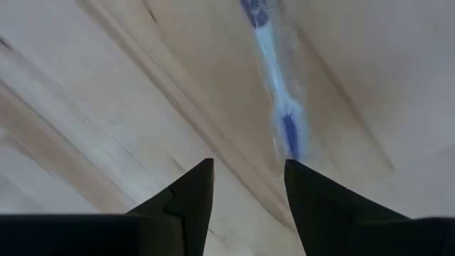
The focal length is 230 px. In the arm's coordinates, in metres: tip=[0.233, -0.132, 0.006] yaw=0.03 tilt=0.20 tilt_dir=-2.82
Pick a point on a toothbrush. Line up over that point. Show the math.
Toothbrush: at (289, 123)
Where the gripper would land: (252, 152)
Error right in the picture ~ 0.018 m
Error up in the picture ~ 0.018 m
Picture right, in the arm's axes = (cos(yaw), sin(yaw)) = (cos(0.03), sin(0.03)) = (1.000, 0.030)
Picture up, in the arm's axes = (-sin(yaw), cos(yaw)) = (-0.030, 1.000)
Move = error right * picture right + error up * picture up = 0.018 * (1.000, 0.030) + 0.018 * (-0.030, 1.000) = (0.017, 0.019) m
New position = tip + move = (0.233, -0.132) + (0.017, 0.019) = (0.250, -0.113) m
Distance to move = sqrt(0.017**2 + 0.019**2) = 0.025 m
Lined up before the move (within 0.02 m)? 0.025 >= 0.02, so no
